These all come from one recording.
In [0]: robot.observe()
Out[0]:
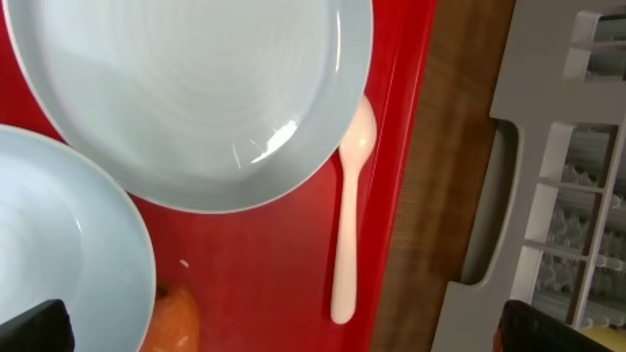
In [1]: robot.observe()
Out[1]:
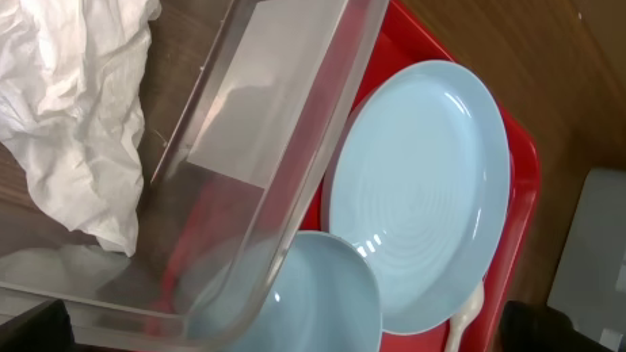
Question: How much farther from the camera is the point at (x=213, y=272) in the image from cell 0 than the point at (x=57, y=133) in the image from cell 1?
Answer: 0.091 meters.

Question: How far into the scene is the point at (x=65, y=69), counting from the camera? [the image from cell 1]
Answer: 0.140 meters.

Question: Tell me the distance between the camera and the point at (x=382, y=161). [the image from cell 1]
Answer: 0.295 meters.

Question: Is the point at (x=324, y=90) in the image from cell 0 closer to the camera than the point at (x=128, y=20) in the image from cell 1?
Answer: No.

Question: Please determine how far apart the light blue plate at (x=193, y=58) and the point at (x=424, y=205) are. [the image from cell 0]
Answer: 0.228 meters.

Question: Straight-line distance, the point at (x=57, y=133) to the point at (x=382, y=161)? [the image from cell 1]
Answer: 0.201 meters.

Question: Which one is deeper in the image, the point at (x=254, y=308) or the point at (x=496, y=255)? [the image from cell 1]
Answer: The point at (x=496, y=255).

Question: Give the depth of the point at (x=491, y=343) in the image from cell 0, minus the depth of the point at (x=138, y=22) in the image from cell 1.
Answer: 0.213 meters.

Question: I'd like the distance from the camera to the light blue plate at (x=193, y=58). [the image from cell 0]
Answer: 0.211 meters.

